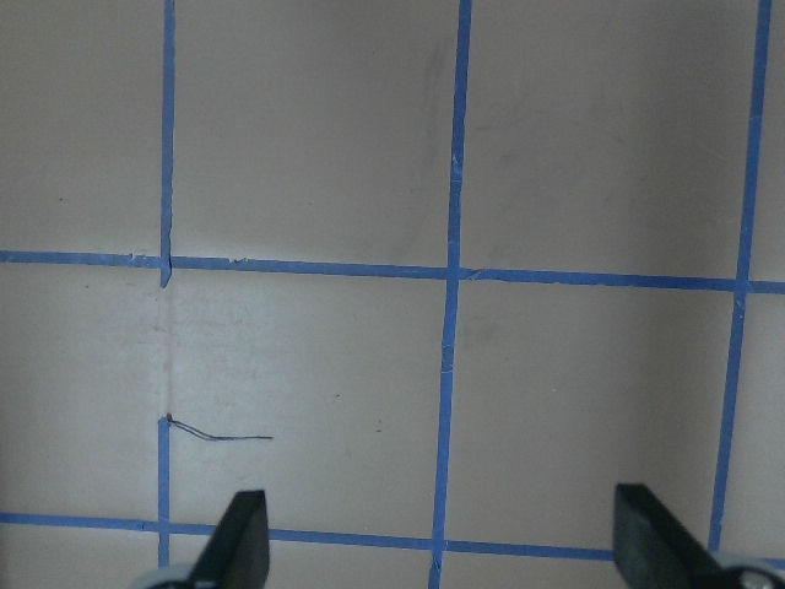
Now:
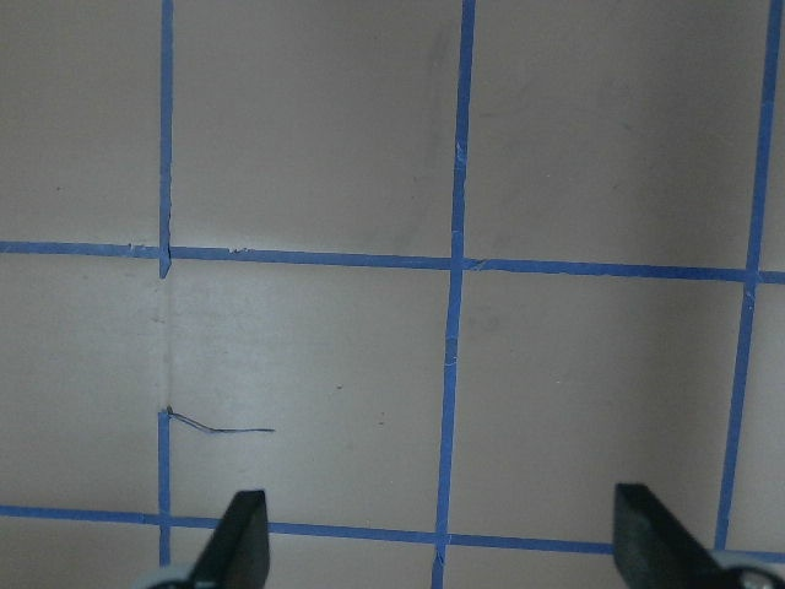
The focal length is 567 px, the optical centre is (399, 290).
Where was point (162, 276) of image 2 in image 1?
[163, 286]
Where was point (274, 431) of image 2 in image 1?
[273, 438]
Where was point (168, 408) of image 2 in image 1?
[168, 415]
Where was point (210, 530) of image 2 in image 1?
[209, 535]
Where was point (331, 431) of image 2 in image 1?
[329, 438]
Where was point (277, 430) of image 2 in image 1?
[276, 437]
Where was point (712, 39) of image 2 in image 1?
[701, 55]
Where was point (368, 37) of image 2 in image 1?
[366, 52]
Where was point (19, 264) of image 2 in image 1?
[20, 273]
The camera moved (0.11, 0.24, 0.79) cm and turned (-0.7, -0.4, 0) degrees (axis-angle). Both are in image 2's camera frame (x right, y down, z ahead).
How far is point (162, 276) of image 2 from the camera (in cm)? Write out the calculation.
Same point in image 1: (163, 286)
Lens distortion: small
Without the rotation = (163, 286) rotated by (0.7, 0.4, 0) degrees = (168, 279)
Shift in x = 168 - 162 = 6 px, too small to triangulate
Depth ≈ 47.9 cm
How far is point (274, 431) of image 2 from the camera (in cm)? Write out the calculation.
Same point in image 1: (273, 438)
Lens distortion: small
Without the rotation = (273, 438) rotated by (0.7, 0.4, 0) degrees = (278, 430)
Shift in x = 278 - 274 = 4 px, too small to triangulate
Depth ≈ 49.0 cm
